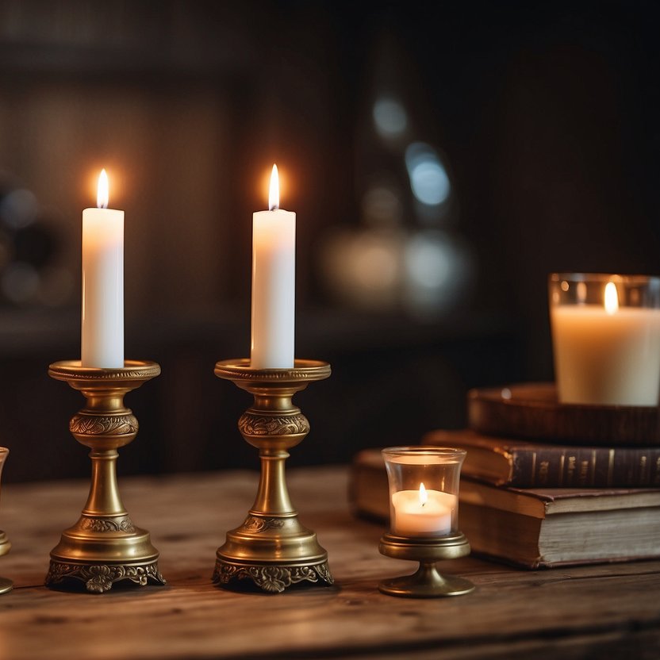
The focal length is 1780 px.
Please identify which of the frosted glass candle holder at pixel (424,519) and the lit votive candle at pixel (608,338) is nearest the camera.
frosted glass candle holder
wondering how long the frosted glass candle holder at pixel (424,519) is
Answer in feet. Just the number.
0.3
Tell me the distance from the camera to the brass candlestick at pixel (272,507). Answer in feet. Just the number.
4.0
